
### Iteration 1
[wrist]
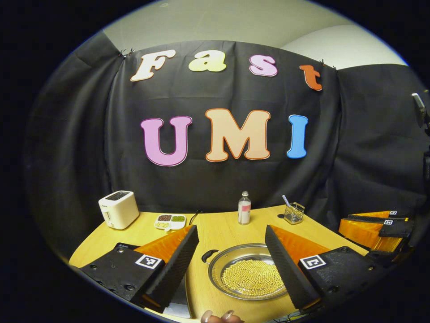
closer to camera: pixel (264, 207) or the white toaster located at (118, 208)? Between pixel (264, 207) and the white toaster located at (118, 208), the one closer to the camera is the white toaster located at (118, 208).

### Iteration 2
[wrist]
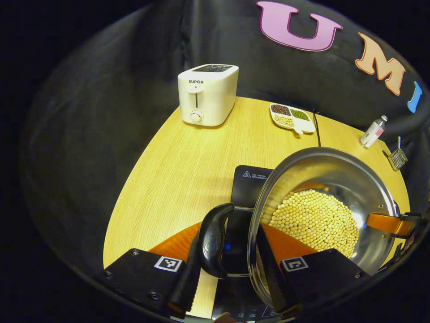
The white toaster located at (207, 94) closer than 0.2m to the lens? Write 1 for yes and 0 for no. 0
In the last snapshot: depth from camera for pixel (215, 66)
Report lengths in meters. From the lens, pixel (215, 66) is about 0.358m away.
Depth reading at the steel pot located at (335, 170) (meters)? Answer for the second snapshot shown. Measured from the camera, the steel pot located at (335, 170) is 0.157m away.
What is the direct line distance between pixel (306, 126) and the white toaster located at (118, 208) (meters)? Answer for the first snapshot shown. The distance separating pixel (306, 126) and the white toaster located at (118, 208) is roughly 1.123m.
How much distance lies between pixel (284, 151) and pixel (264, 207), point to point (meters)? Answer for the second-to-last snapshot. Taking depth into account, pixel (284, 151) and pixel (264, 207) are 0.389m apart.
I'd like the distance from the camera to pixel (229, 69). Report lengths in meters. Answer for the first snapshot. Seen from the camera, pixel (229, 69) lies at a depth of 0.669m.
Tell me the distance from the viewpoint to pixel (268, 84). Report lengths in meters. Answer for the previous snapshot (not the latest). The camera sees pixel (268, 84) at a depth of 0.684m.
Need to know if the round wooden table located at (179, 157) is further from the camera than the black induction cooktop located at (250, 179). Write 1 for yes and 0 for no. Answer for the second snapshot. 1
